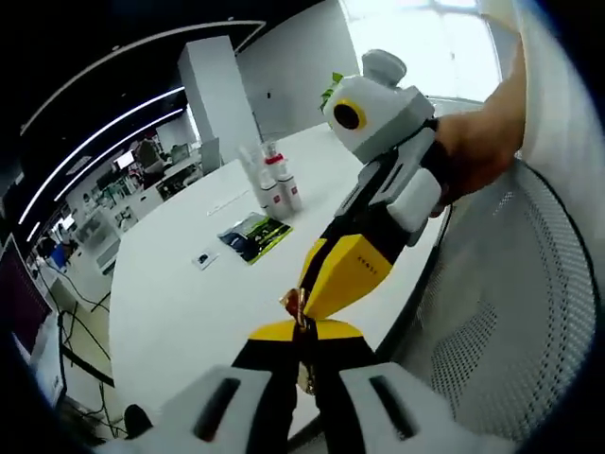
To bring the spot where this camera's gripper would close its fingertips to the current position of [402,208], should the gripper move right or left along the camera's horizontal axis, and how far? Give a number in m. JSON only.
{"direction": "right", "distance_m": 0.049}

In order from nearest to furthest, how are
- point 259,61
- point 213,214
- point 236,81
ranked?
point 213,214, point 236,81, point 259,61

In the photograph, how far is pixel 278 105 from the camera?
9.528 feet

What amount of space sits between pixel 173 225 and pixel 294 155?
1.932ft

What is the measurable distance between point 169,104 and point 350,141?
6316 mm

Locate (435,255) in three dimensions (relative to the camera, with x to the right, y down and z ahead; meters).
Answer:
(0.200, 0.044, 0.259)

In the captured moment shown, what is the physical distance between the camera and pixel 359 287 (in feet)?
0.306

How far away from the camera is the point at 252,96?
10.015ft

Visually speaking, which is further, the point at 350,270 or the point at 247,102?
the point at 247,102

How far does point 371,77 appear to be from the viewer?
11.1cm

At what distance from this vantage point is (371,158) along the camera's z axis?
0.153 metres

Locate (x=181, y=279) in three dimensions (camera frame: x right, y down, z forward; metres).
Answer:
(-0.264, 0.111, 0.355)

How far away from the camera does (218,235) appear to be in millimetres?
449

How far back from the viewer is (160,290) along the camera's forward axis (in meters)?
0.339

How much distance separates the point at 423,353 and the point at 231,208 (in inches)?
22.52

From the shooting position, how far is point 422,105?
10.4 cm

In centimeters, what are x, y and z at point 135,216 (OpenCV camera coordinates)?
(-195.3, -12.9, 166.0)

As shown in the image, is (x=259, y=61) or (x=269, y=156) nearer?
(x=269, y=156)

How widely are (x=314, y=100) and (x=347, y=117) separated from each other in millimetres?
2965

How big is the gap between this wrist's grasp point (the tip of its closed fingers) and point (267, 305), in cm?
16.6

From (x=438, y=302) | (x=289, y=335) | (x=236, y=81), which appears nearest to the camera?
(x=289, y=335)

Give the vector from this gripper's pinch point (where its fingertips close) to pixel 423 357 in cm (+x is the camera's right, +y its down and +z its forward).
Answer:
(12.5, 8.6, 2.4)

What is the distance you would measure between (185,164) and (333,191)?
2581mm

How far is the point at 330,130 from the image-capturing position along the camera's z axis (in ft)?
4.007

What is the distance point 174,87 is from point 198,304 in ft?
17.392

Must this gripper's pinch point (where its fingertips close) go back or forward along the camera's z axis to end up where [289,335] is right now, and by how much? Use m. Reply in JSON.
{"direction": "back", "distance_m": 0.041}

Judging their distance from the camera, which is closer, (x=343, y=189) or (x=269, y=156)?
(x=269, y=156)
